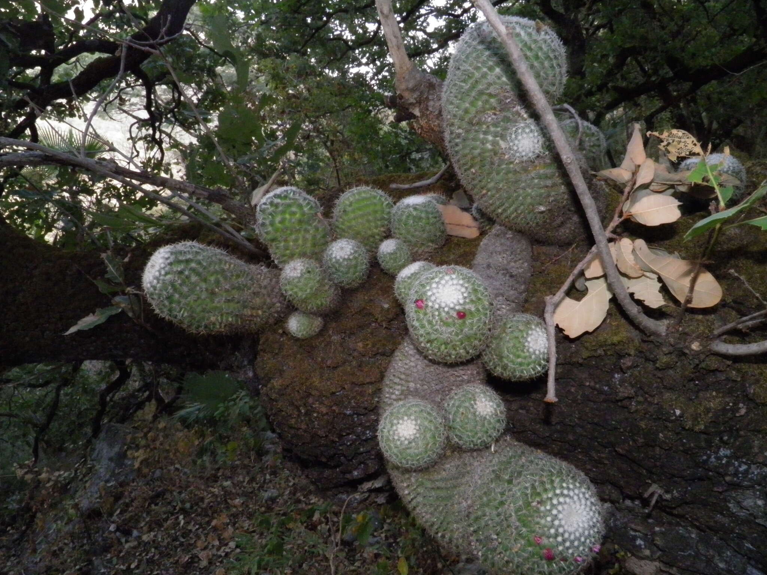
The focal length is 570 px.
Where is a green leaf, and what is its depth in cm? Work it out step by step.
Position in the image: (93, 319)
Opposite edges: (64, 333), (120, 307)
Size in the image = √((120 - 64)² + (333 - 307)²) = 62 px
Physical size ≈ 7.0 cm
Distance from the camera = focal length · physical size / size in the image = 570 · 7.0 / 62 = 64.4 cm
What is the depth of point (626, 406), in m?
0.49
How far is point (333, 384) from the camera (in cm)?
56.9
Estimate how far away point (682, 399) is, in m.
0.47
